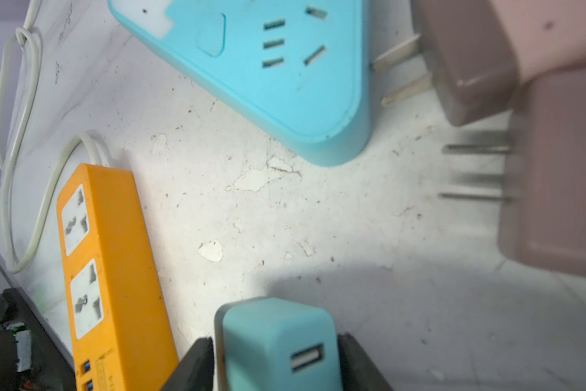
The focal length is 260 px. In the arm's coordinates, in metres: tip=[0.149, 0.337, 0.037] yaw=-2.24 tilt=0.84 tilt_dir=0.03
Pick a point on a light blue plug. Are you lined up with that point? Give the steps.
Light blue plug: pixel (280, 387)
Going straight down, the gripper lands at: (269, 349)
Offset right in the image ≈ 0.017 m
Offset up in the image ≈ -0.001 m
Image right, in the arm's axes = (cos(yaw), sin(yaw)) = (cos(-2.24), sin(-2.24)) = (-0.620, -0.784)
Image up, in the arm's axes = (-sin(yaw), cos(yaw)) = (0.784, -0.620)
Move = offset right × image right + offset up × image up = 0.017 × (-0.620, -0.784) + (-0.001) × (0.784, -0.620) = (-0.011, -0.013) m
Target = tip + move = (0.149, 0.337) + (-0.011, -0.013) = (0.138, 0.324) m
Length of the move = √((-0.011)² + (-0.013)²) = 0.017 m
Lined up (within 0.02 m)? 0.017 < 0.02, so yes
